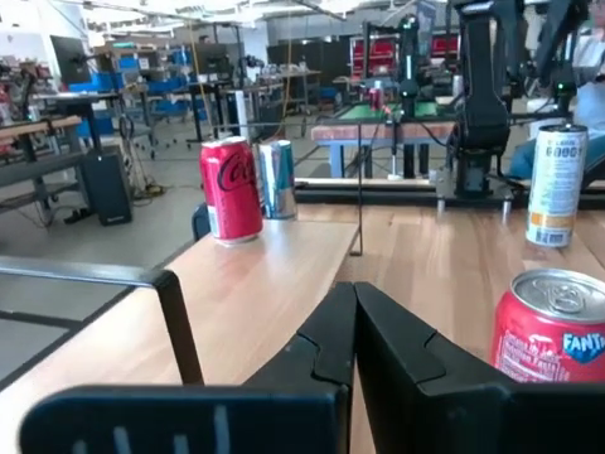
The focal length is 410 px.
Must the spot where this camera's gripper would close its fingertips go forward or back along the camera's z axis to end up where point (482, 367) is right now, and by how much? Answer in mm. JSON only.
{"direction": "back", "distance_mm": 48}

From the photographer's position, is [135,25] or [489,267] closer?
[489,267]

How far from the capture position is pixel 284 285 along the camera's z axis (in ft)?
1.349

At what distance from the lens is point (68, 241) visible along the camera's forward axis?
3.153m

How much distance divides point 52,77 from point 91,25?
0.757 meters

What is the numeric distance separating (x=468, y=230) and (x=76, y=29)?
4.877 m

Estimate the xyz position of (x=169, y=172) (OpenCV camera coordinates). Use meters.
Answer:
(-1.478, -0.611, 4.621)

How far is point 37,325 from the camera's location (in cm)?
207.1

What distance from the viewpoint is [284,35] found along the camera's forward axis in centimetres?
430.6

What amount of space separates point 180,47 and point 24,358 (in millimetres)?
3618

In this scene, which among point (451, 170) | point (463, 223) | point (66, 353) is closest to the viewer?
point (66, 353)

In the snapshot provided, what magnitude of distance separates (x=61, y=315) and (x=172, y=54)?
10.790 ft

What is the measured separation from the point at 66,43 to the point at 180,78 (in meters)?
1.132

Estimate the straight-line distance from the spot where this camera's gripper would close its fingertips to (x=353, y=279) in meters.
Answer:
0.400

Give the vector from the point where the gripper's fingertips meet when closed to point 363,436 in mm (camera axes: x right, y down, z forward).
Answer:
(29, 128, 176)

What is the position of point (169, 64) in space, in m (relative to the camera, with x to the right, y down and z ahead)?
(-1.454, -1.777, 4.542)

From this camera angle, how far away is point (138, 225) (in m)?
3.372

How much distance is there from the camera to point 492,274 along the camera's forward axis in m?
0.484

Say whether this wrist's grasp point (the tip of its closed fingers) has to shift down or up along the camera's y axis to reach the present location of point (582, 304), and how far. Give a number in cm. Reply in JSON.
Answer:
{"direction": "down", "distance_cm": 2.0}

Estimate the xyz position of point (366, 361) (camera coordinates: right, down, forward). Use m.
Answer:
(0.014, 0.029, 0.087)

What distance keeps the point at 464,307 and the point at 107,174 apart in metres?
3.490

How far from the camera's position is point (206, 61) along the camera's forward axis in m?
4.273

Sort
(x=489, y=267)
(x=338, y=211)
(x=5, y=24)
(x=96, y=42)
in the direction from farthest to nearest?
(x=96, y=42), (x=5, y=24), (x=338, y=211), (x=489, y=267)

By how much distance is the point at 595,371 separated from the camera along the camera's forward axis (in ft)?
0.633

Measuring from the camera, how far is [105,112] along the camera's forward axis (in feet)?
14.261

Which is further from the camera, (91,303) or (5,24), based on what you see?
(5,24)

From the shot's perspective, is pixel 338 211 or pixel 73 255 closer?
pixel 338 211
